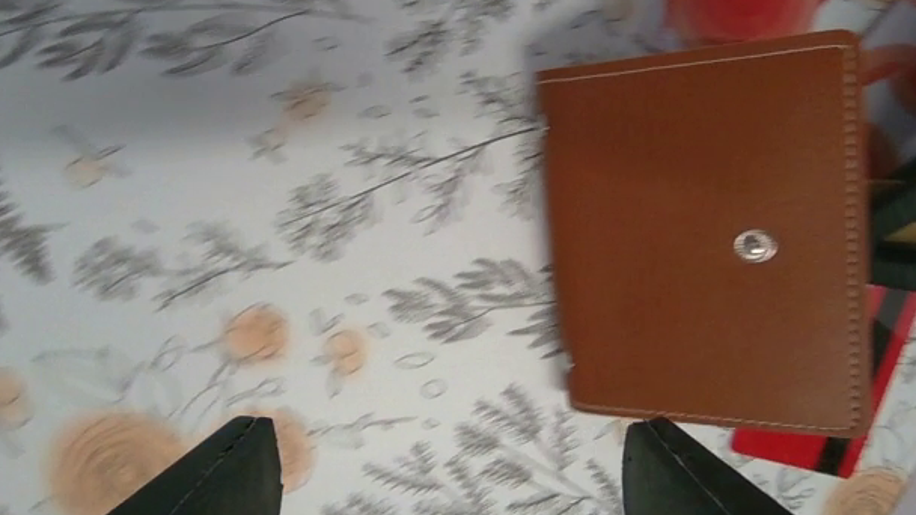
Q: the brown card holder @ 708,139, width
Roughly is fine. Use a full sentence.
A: To fit around the brown card holder @ 708,139, the fingers should spread 8 cm.
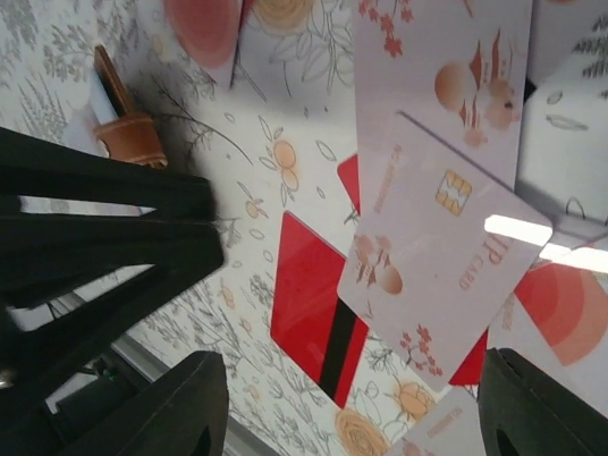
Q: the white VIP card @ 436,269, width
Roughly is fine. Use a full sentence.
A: To fit around the white VIP card @ 436,269, the fingers should spread 5 cm.
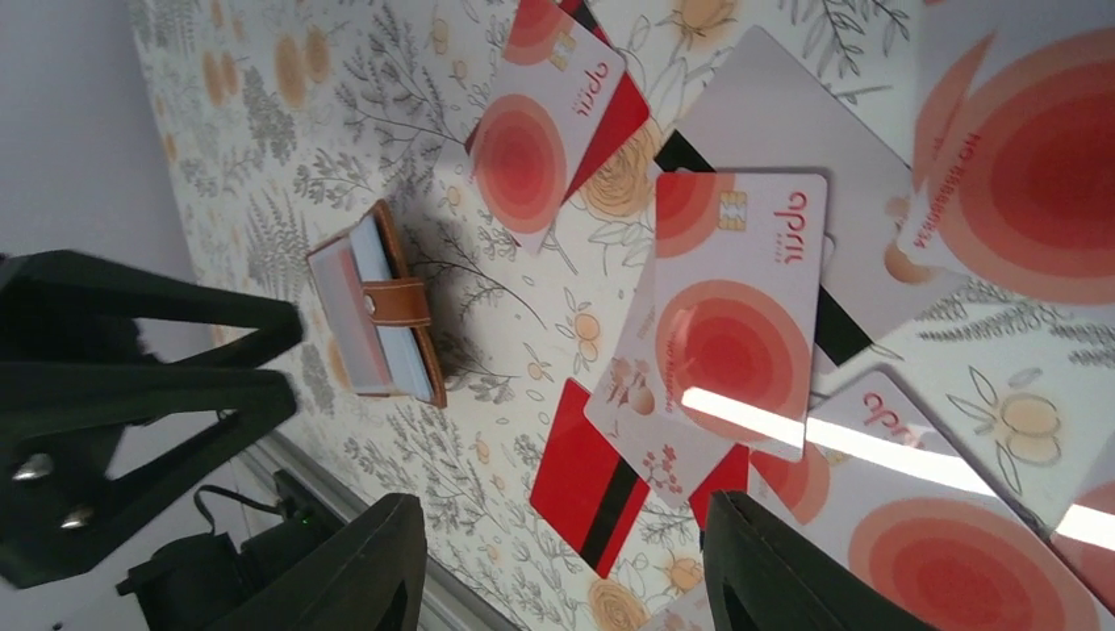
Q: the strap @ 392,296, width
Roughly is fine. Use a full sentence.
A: To fit around the strap @ 392,296, the fingers should spread 2 cm.
